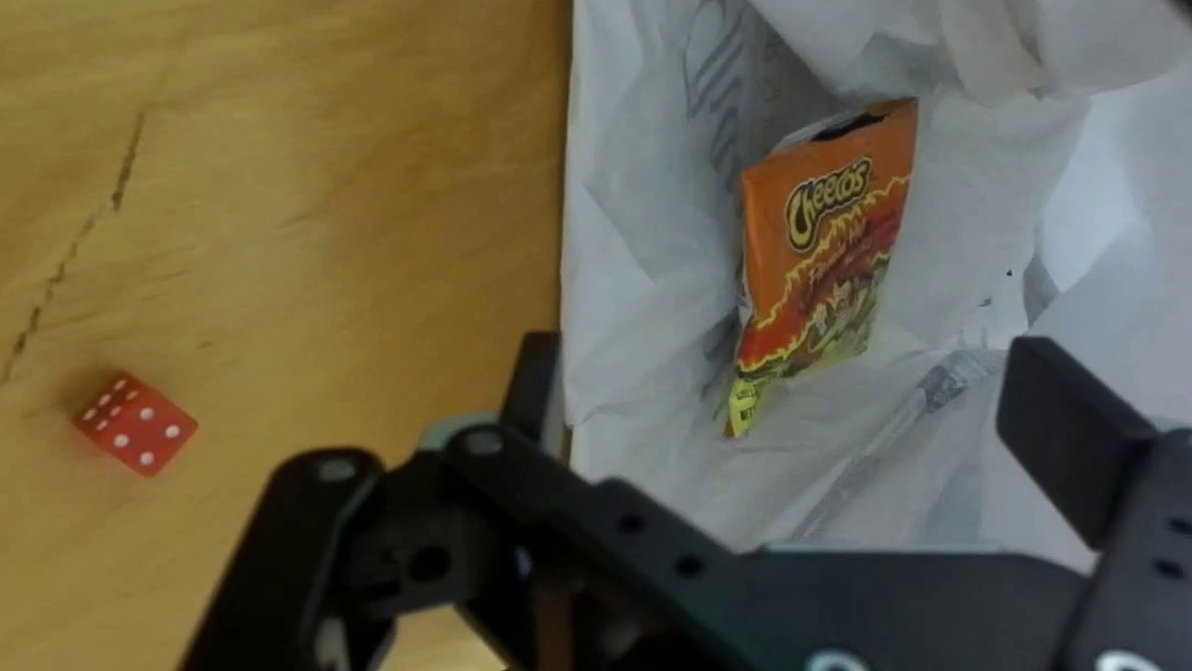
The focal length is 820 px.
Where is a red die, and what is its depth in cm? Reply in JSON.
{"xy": [137, 421], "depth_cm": 17.1}
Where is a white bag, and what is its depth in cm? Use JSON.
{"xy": [633, 236], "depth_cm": 28.9}
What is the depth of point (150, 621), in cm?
19.5
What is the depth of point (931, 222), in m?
0.412
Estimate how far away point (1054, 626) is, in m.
0.082
